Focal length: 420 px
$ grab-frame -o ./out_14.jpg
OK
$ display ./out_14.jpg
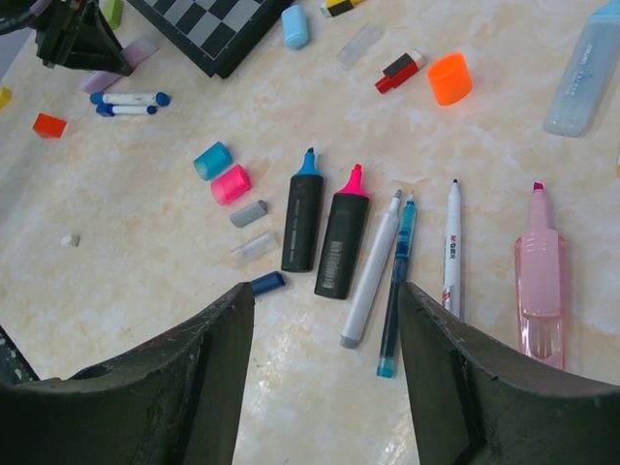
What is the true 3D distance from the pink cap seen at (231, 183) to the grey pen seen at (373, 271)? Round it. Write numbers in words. Sixteen centimetres
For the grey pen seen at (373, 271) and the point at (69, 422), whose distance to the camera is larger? The grey pen seen at (373, 271)
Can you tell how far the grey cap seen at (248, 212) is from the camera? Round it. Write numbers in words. Thirty-five centimetres
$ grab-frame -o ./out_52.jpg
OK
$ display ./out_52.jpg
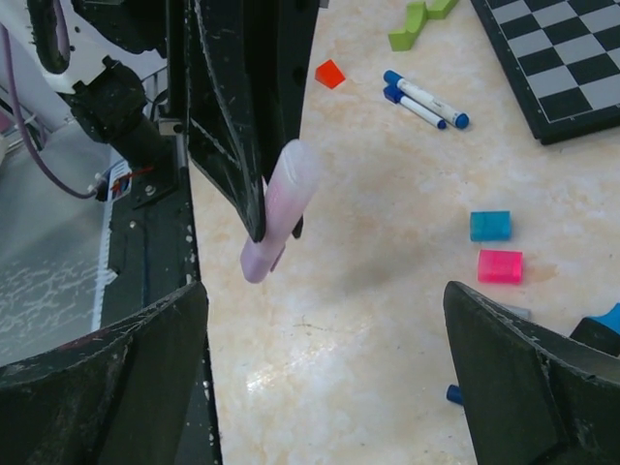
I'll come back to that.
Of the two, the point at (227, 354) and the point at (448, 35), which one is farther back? The point at (448, 35)
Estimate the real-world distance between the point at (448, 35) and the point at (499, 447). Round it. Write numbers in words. Fifty-four centimetres
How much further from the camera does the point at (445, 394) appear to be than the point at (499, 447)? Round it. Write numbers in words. Eighteen centimetres
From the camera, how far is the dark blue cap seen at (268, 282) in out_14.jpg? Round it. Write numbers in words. Thirty-one centimetres
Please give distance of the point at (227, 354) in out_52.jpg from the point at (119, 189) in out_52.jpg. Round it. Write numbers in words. Thirty-five centimetres
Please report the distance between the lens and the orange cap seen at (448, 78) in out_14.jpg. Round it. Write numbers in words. Twenty-eight centimetres
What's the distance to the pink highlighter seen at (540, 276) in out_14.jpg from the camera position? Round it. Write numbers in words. Twenty-two centimetres
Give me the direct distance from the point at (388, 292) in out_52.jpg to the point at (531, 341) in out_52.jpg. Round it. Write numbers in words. Twenty-five centimetres
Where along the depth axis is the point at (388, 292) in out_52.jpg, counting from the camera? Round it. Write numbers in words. Thirty-four centimetres
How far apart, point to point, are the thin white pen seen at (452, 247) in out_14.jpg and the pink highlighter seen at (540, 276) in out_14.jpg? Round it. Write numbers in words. Five centimetres
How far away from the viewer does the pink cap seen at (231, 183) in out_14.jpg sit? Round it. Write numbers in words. Thirty-six centimetres
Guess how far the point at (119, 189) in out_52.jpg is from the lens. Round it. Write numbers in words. Sixty-one centimetres
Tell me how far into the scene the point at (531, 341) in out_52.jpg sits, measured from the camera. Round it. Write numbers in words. Nine centimetres
